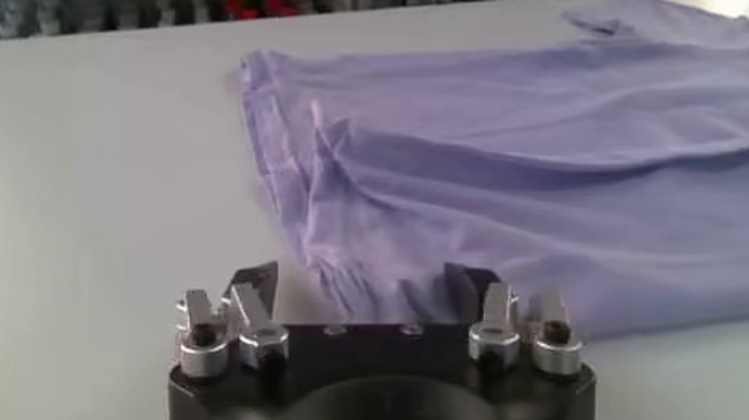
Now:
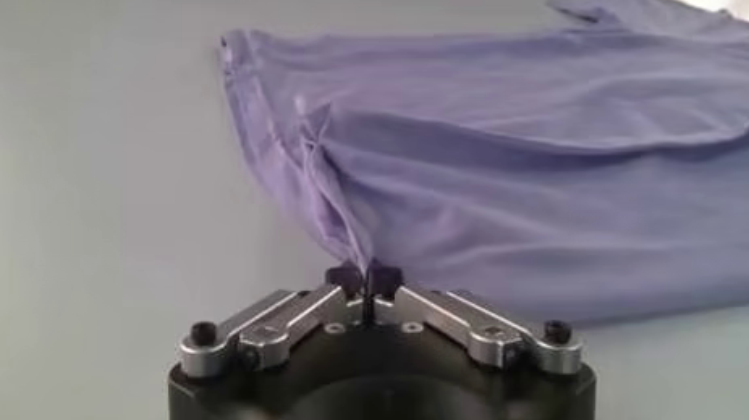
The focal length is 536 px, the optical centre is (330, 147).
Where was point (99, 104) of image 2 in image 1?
[102, 193]
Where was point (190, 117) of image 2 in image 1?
[208, 205]
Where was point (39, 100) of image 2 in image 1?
[33, 193]
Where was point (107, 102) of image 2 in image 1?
[112, 190]
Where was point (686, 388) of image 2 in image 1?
out of view
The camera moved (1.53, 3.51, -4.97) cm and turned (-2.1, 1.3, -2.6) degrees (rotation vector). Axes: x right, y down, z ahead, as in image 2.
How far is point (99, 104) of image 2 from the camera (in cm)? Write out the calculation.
Match in image 1: (102, 193)
Lens distortion: small
Corrected for the turn = (102, 193) rotated by (2.1, -1.3, 2.6) degrees = (87, 163)
Disparity in y = 163 - 104 = 59 px
Pixels from centre = 163 - 147 = 16 px
Depth = (focal length × move down - pixels from centre × move ahead) / disparity = (536 × 3.51 - 16 × (-4.97)) / 59 = (1881.36 - (-79.52)) / 59 = 1960.88 / 59 = 33.2 cm
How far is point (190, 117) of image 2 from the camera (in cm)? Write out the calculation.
Match in image 1: (208, 205)
Lens distortion: small
Corrected for the turn = (208, 205) rotated by (2.1, -1.3, 2.6) degrees = (193, 180)
Disparity in y = 180 - 117 = 63 px
Pixels from centre = 180 - 147 = 33 px
Depth = (focal length × move down - pixels from centre × move ahead) / disparity = (536 × 3.51 - 33 × (-4.97)) / 63 = (1881.36 - (-164.01)) / 63 = 2045.37 / 63 = 32.5 cm
